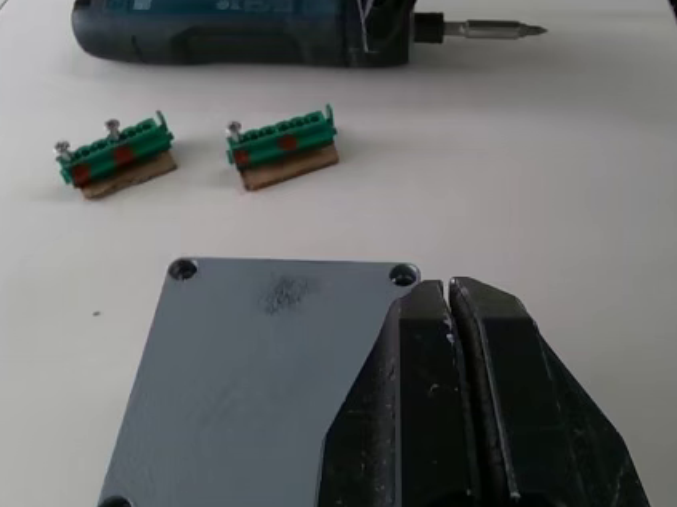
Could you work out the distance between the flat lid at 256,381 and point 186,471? 27 mm
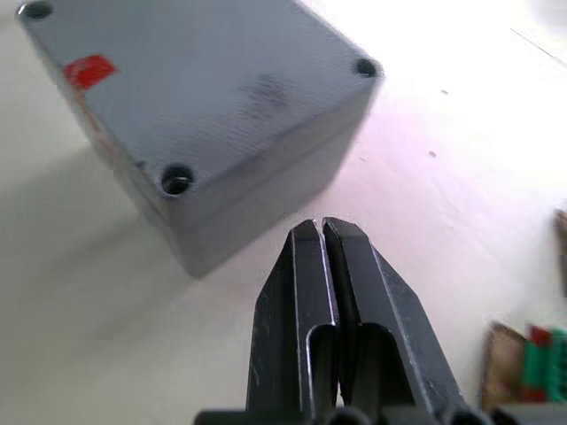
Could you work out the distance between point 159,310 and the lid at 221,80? 73 mm
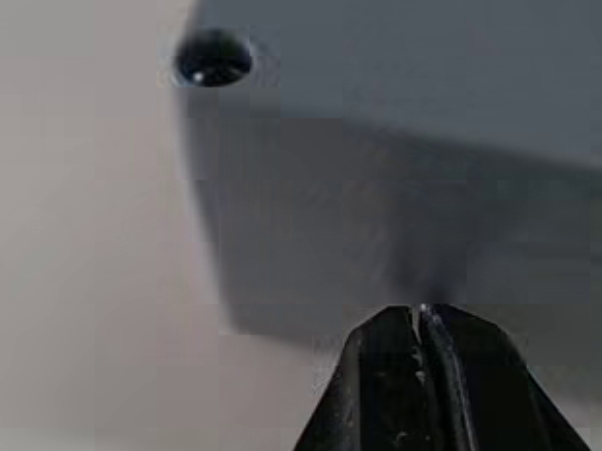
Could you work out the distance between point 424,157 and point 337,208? 14 mm
